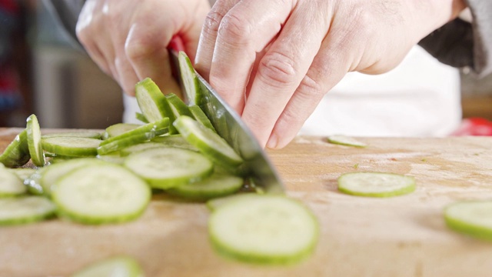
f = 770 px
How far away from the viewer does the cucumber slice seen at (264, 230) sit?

333 millimetres.

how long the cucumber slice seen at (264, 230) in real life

47 millimetres.

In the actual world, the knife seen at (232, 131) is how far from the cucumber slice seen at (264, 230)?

109 millimetres.

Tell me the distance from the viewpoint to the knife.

433 millimetres.

